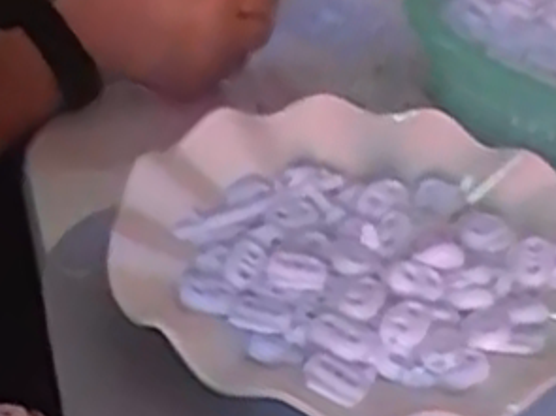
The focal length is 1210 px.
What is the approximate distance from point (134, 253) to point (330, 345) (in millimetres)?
82

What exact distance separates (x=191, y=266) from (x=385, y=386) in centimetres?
8.8

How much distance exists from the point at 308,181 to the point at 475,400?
12.8cm

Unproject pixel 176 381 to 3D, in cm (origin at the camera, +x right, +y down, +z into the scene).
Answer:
(-3.4, 5.9, 41.4)

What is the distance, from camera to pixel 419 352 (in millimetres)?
410

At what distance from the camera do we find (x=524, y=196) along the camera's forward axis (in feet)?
1.65

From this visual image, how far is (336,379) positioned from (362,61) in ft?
1.43

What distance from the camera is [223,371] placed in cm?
39.6

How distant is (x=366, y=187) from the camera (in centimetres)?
49.2

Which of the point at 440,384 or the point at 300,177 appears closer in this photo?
the point at 440,384

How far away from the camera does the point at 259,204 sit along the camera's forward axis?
18.99 inches

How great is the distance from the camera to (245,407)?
392 mm

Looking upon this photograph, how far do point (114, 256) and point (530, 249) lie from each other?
15.8 centimetres

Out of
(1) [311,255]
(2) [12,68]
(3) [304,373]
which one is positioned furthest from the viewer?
(2) [12,68]

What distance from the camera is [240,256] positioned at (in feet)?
1.48

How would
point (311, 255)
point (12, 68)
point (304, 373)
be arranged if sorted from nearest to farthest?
point (304, 373) → point (311, 255) → point (12, 68)

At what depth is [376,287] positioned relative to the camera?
0.44 metres

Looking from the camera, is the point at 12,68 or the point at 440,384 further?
the point at 12,68

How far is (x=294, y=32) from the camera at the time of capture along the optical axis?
0.87 metres

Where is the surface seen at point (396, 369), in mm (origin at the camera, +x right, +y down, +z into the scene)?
(41, 56, 413)

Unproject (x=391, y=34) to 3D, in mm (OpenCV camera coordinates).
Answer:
(73, -111, 779)

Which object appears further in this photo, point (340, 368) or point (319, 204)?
point (319, 204)
